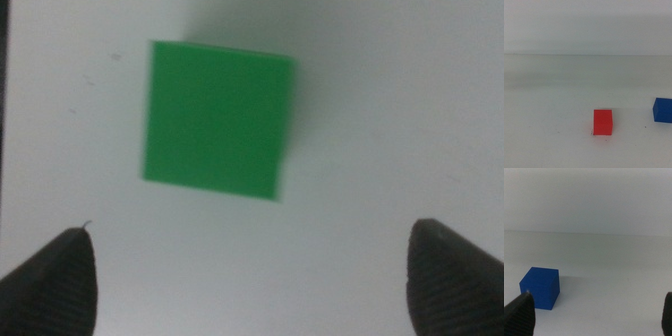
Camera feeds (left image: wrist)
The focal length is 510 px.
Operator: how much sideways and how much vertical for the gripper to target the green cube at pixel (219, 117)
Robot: Jog 0.4 inches to the left and 0.3 inches up.
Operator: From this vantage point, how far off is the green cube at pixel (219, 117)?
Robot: 7.2 inches from the camera.
